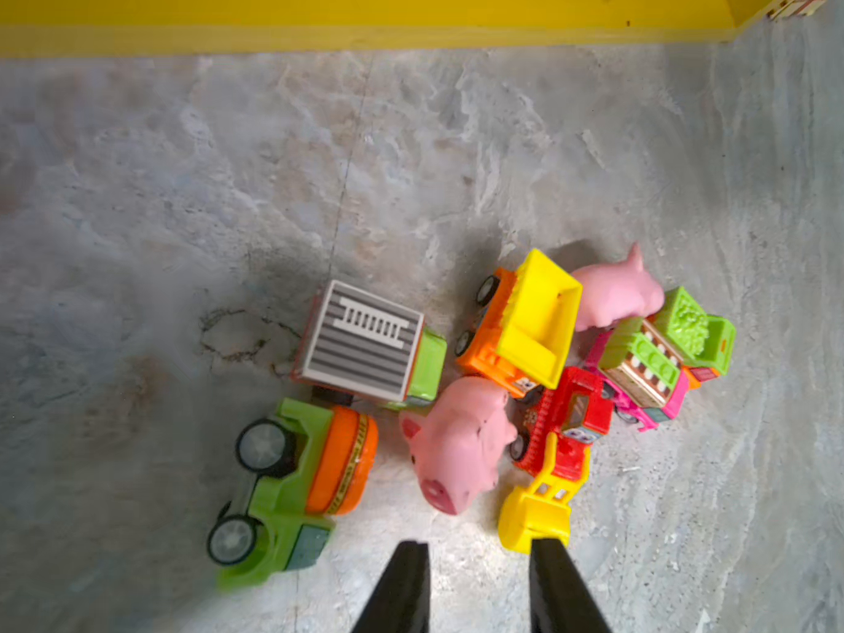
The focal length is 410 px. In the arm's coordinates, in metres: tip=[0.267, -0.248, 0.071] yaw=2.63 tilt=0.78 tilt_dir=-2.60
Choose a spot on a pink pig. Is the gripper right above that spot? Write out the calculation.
Pink pig: at (460, 437)
Spot straight below the gripper: (403, 504)
Offset right in the picture ≈ 0.007 m
Offset up in the picture ≈ 0.023 m
Picture right, in the arm's axes = (cos(yaw), sin(yaw)) = (cos(2.63), sin(2.63)) = (-0.872, 0.490)
Picture up, in the arm's axes = (-sin(yaw), cos(yaw)) = (-0.490, -0.872)
Move = offset right × picture right + offset up × picture up = 0.007 × (-0.872, 0.490) + 0.023 × (-0.490, -0.872) = (-0.017, -0.017) m
Target = tip + move = (0.267, -0.248) + (-0.017, -0.017) = (0.250, -0.265) m
Distance to move = √((-0.017)² + (-0.017)²) = 0.024 m
Lined up (within 0.02 m)? 0.024 ≥ 0.02, so no
